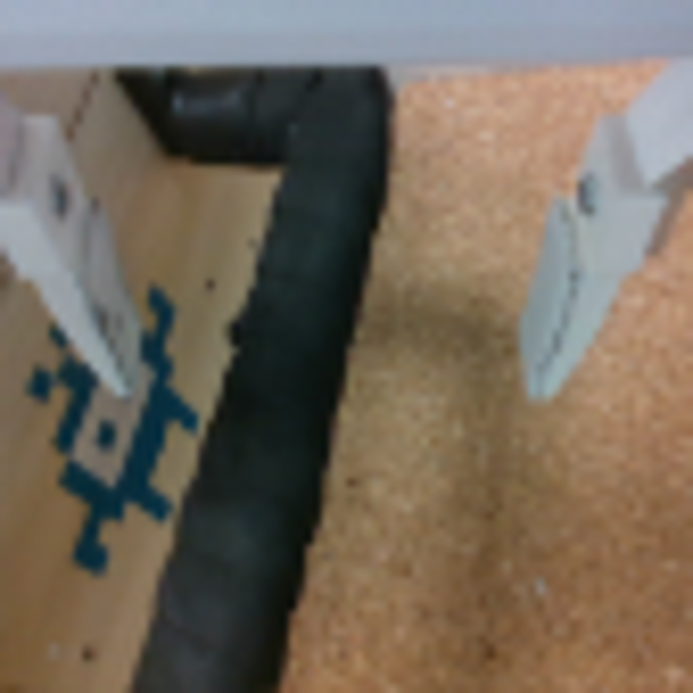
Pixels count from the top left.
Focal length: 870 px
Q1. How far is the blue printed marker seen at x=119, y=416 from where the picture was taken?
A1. Looks like 10.2 inches.

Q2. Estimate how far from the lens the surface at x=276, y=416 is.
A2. Roughly 7.6 inches.

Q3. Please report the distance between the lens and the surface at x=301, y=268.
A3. It's about 8.3 inches away.

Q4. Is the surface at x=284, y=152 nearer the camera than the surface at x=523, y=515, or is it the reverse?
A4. The surface at x=284, y=152 is in front.

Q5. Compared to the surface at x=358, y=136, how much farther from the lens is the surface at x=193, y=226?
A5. Roughly 2.4 inches.

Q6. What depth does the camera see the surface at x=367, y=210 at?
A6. Close to 8.8 inches.

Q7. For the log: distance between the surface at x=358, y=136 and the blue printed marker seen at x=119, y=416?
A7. Looks like 4.3 inches.

